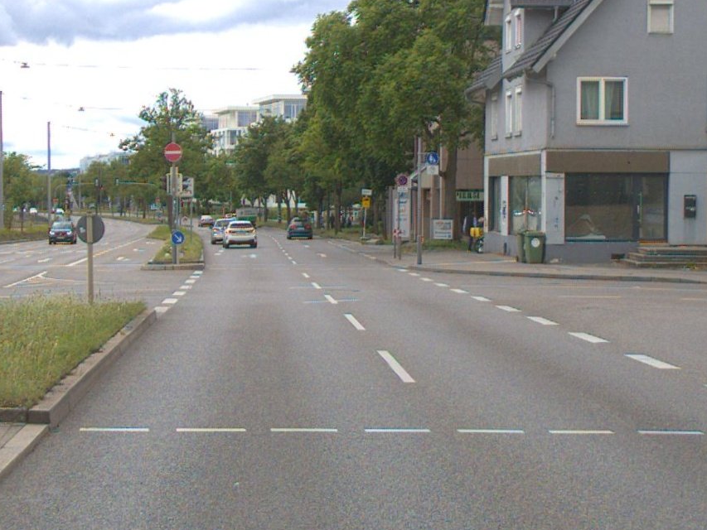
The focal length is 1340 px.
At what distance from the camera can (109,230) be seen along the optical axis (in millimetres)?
19581

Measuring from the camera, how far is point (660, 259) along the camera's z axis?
42894mm

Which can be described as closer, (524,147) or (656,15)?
(656,15)

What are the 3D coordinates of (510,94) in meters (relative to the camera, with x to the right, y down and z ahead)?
(5.85, -6.03, 49.83)

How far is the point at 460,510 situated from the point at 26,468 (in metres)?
2.81

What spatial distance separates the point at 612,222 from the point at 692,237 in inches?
104

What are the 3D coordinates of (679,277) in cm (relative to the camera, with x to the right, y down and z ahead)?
(889, 30, 3699)

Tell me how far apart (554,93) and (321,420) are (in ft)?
114

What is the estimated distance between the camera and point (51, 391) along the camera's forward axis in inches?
415

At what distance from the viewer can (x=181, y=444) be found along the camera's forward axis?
9.30m

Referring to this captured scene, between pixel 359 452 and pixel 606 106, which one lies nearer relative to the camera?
pixel 359 452

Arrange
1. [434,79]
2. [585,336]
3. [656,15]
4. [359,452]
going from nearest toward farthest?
1. [359,452]
2. [585,336]
3. [656,15]
4. [434,79]

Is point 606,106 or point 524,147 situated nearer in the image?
point 606,106

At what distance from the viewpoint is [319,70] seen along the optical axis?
6274 cm

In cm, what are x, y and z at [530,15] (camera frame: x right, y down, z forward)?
(622, -840, 4723)

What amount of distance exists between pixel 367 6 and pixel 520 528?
184ft

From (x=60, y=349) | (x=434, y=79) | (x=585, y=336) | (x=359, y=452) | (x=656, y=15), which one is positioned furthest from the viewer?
(x=434, y=79)

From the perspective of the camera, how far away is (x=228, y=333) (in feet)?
58.2

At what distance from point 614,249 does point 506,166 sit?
7.77 meters

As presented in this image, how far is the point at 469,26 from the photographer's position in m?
59.1

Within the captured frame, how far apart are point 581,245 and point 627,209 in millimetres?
5093

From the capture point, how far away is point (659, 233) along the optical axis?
46181 millimetres

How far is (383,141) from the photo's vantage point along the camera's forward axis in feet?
201
